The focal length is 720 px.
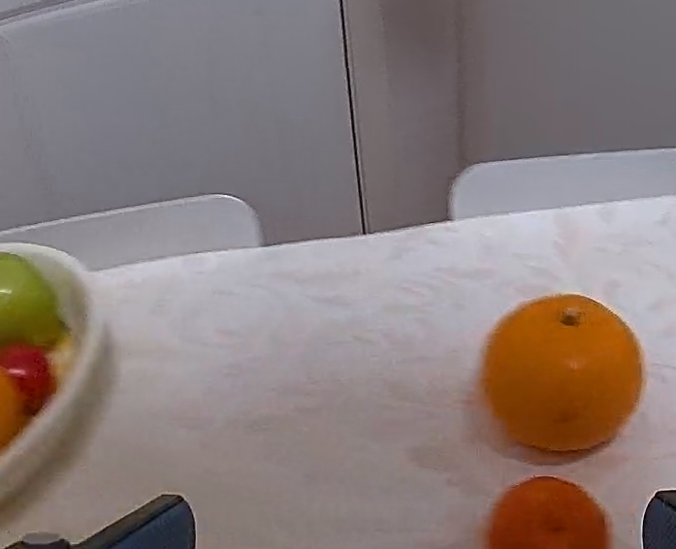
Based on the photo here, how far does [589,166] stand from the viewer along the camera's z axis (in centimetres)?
37.2

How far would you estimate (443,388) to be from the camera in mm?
291

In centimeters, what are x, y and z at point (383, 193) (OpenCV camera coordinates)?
(8.4, -15.2, 135.4)

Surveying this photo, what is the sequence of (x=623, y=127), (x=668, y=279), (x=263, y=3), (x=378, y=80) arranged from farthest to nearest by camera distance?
(x=378, y=80), (x=263, y=3), (x=623, y=127), (x=668, y=279)

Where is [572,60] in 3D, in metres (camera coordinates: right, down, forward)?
(0.221, -0.210, 0.652)

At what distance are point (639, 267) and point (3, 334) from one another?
308 mm

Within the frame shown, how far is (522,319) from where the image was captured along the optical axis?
25.1cm

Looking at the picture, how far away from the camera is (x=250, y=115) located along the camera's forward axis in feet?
4.105

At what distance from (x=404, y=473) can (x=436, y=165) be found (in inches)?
44.11

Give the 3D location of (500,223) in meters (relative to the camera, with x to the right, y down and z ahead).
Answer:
(0.087, -0.028, 0.382)

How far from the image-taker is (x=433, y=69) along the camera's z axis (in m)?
1.220

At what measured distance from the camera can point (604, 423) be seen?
0.235 m

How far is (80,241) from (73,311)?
0.057 m

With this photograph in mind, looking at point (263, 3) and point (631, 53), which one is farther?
point (263, 3)

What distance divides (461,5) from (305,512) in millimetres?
1053

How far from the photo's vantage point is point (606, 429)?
0.237 meters

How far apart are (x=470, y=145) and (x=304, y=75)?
12.22 inches

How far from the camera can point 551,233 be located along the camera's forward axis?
14.75 inches

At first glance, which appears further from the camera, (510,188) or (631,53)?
(631,53)

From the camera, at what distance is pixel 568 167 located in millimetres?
372

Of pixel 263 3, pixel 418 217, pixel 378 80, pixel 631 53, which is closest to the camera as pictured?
pixel 631 53

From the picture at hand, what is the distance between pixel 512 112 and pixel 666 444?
0.727 metres

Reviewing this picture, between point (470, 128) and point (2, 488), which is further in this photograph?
point (470, 128)
